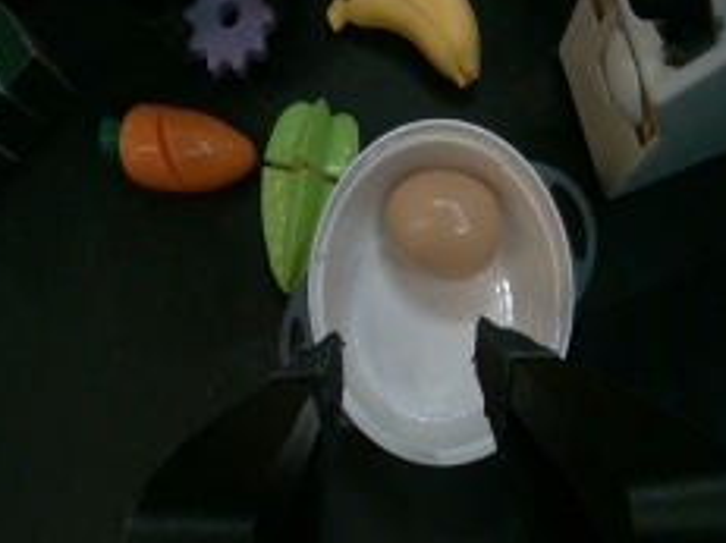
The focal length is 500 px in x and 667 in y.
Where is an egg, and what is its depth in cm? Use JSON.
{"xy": [447, 224], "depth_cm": 23.3}
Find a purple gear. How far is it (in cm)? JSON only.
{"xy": [231, 23], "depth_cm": 27.9}
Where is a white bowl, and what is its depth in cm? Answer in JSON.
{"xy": [410, 334], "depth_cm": 25.5}
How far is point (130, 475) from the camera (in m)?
0.25
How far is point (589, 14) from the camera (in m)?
0.22
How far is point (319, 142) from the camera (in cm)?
23.9
